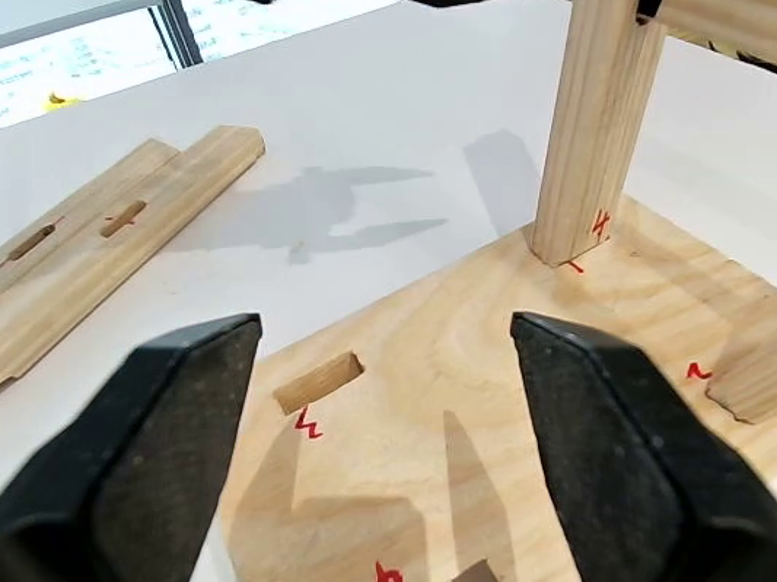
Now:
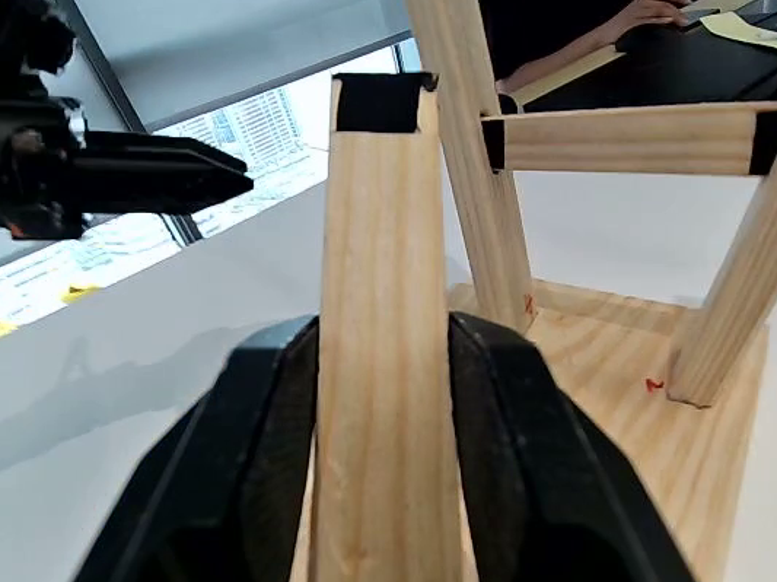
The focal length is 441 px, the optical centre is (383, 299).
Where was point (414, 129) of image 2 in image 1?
moved
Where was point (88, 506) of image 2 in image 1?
[56, 378]
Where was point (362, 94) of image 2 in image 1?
moved
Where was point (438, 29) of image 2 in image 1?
out of view
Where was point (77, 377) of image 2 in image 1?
[51, 213]
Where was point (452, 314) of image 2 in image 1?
on the gripper
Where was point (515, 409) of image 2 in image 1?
on the gripper
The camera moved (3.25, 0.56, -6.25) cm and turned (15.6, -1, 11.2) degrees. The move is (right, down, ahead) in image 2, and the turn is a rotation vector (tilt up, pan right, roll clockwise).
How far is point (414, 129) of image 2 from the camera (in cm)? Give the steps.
Match in image 1: it moved, so can't triangulate
Depth by eye ≈ 11.5 cm
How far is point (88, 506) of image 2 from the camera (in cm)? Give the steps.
Match in image 1: (56, 378)
Lens distortion: small
Corrected for the turn = (56, 378) rotated by (-15.6, 1, -11.2) degrees = (67, 580)
Disparity in y = 580 - 506 = 74 px
Pixels from centre = 580 - 299 = 281 px
Depth = (focal length × move down - pixels from centre × move ahead) / disparity = (441 × 0.56 - 281 × (-6.25)) / 74 = (246.96 - (-1756.25)) / 74 = 2003.21 / 74 = 27.1 cm
